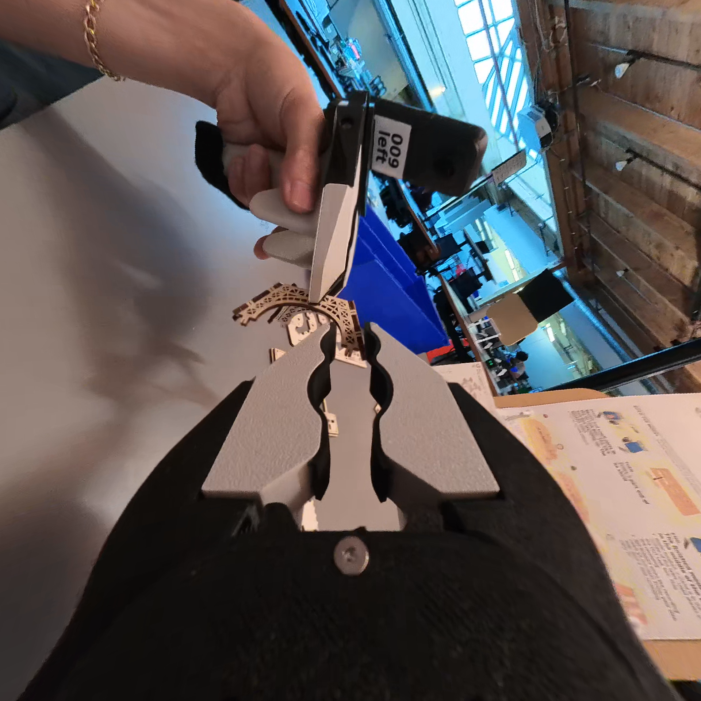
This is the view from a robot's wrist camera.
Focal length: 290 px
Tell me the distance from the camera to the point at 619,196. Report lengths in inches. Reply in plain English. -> Around 174.3 inches.
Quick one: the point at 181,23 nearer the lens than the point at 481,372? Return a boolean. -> true
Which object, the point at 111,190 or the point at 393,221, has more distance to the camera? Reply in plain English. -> The point at 393,221 is further away.
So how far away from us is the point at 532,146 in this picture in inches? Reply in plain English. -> Close to 175.8 inches.
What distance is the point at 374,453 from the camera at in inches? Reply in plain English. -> 3.0 inches from the camera.
